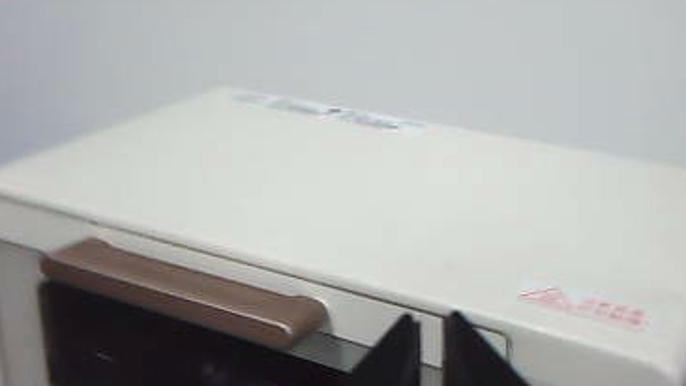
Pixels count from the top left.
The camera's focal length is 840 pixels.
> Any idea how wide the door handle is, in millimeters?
Best guess: 22 mm.
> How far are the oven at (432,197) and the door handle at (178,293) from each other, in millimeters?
Straight line: 133 mm.
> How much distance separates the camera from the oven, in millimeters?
428 mm from the camera.
